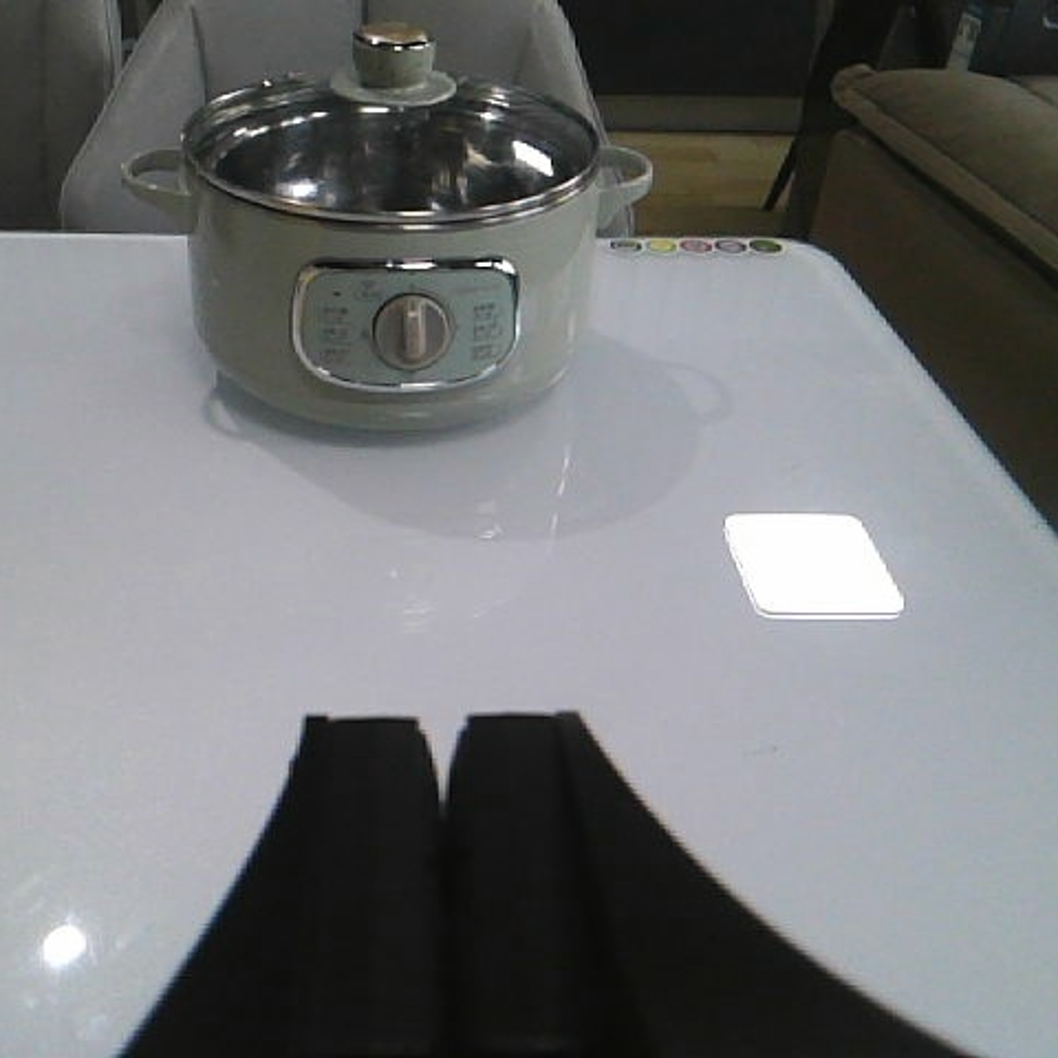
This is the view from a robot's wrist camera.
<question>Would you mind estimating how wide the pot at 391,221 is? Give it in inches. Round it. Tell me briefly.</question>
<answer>Approximately 10 in.</answer>
